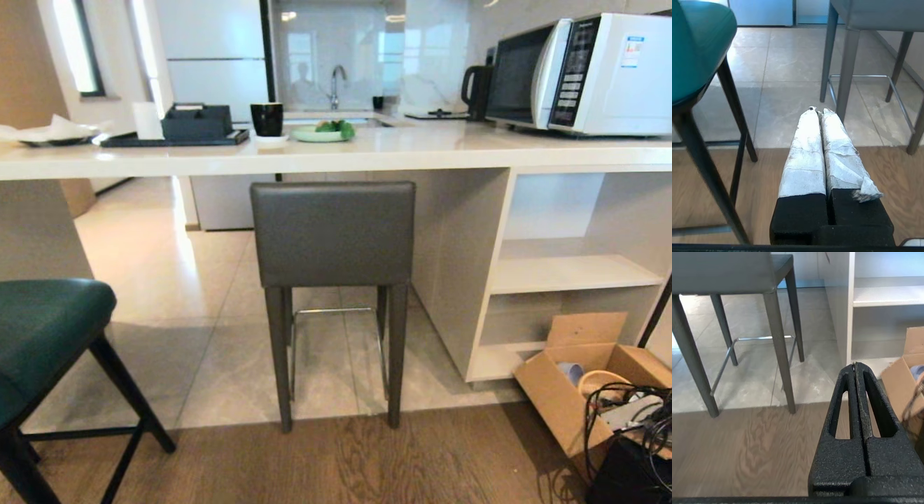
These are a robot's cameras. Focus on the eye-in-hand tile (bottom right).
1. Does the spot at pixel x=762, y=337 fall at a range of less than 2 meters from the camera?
yes
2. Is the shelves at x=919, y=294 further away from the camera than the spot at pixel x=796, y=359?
no
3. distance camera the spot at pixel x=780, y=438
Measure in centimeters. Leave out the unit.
94.1
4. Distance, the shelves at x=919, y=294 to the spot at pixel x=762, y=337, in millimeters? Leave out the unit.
1076
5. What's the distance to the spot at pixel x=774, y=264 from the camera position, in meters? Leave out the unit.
0.845
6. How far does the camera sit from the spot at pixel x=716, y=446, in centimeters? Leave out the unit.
95.7
